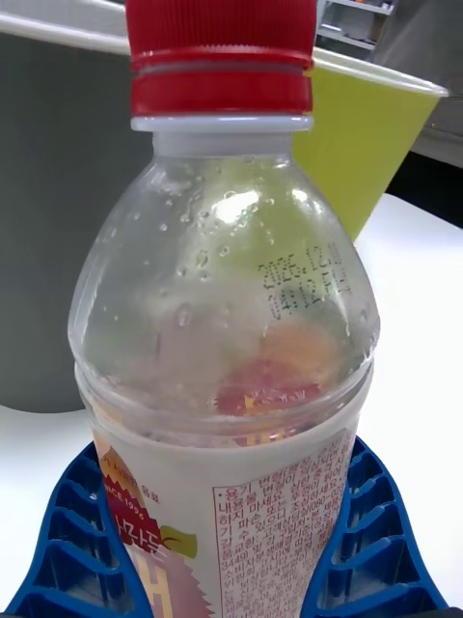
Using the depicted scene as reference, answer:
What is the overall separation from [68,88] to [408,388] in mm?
359

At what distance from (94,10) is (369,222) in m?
0.542

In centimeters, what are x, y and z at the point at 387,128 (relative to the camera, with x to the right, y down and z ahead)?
(12.6, -14.6, 30.1)

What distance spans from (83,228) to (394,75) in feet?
1.290

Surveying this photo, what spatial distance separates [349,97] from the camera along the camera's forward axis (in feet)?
0.904

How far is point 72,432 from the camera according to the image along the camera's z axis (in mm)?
266

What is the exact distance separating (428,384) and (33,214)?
0.369 meters

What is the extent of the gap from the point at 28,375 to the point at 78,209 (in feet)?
0.424

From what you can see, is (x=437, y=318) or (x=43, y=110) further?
(x=437, y=318)

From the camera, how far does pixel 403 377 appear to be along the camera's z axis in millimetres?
374

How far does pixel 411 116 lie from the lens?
0.304m

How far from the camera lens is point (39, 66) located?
12.5 centimetres

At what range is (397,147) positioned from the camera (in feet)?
1.072

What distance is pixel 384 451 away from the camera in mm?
301

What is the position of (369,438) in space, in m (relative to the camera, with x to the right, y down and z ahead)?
(0.114, 0.104, 0.308)

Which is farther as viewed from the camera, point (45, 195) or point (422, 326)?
point (422, 326)

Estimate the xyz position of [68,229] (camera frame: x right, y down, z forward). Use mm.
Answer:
(-73, -37, 172)

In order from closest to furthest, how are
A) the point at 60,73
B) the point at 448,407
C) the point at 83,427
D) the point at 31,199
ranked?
the point at 60,73 → the point at 31,199 → the point at 83,427 → the point at 448,407

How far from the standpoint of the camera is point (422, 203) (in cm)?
90.9

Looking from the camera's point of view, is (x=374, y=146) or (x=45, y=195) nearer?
(x=45, y=195)

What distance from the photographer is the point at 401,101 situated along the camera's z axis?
28.5 centimetres

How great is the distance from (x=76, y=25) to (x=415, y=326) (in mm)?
434

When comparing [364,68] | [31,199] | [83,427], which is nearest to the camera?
[31,199]
